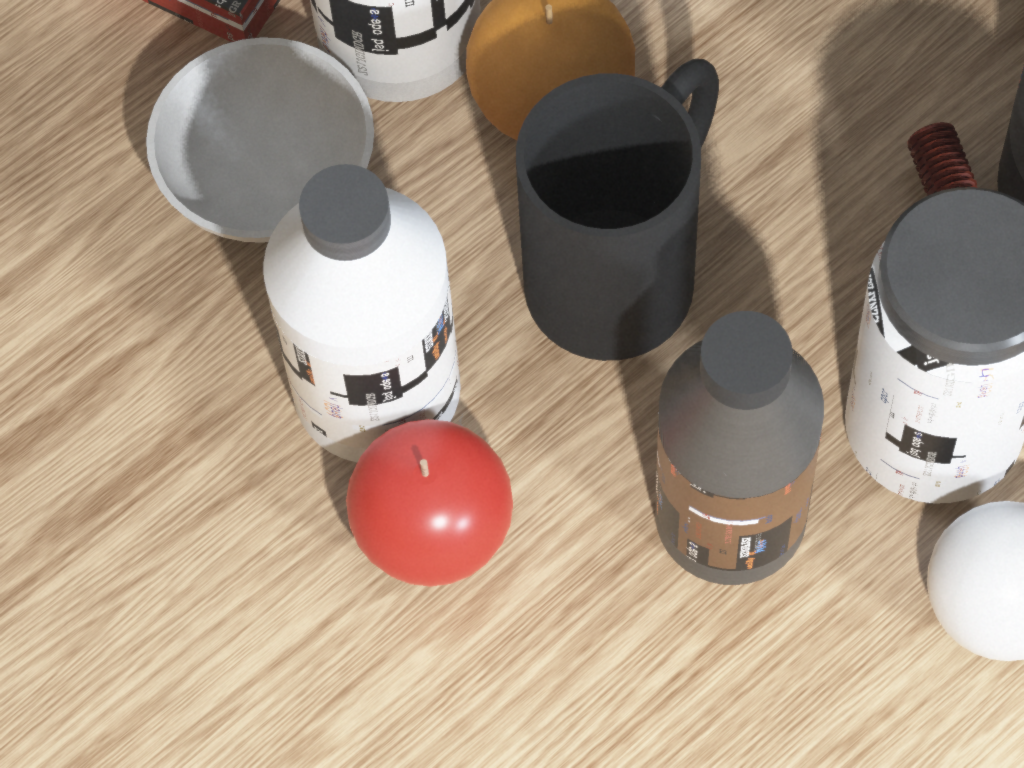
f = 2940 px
* **lens-to-bottle at x=737, y=451 distance:** 38.7 inches
* **lens-to-mug at x=613, y=181 distance:** 44.2 inches
* **lens-to-jar at x=943, y=349 distance:** 38.4 inches
* **lens-to-point at x=414, y=161 distance:** 45.6 inches
* **lens-to-point at x=750, y=384 distance:** 37.7 inches
* **lens-to-point at x=807, y=50 distance:** 46.2 inches
* **the point at x=931, y=30 depth (from camera):** 46.3 inches
* **camera range to the point at x=481, y=60:** 44.2 inches
